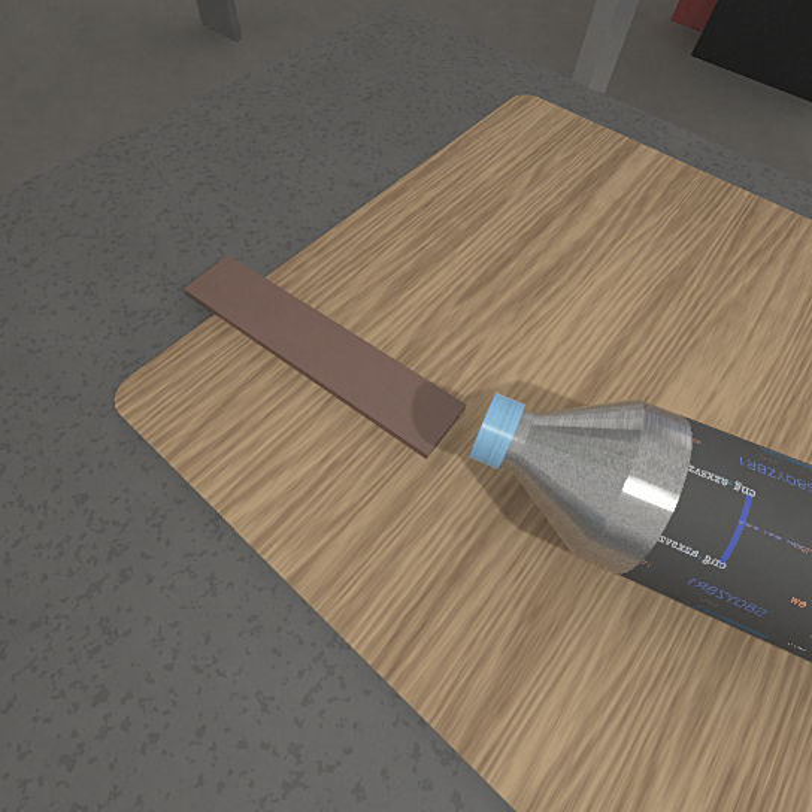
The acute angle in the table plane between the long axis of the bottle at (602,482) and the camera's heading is 70 degrees.
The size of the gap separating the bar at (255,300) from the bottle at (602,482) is 2.1 cm.
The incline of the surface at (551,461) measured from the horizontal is 48 degrees.
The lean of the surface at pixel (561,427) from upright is 58 degrees.
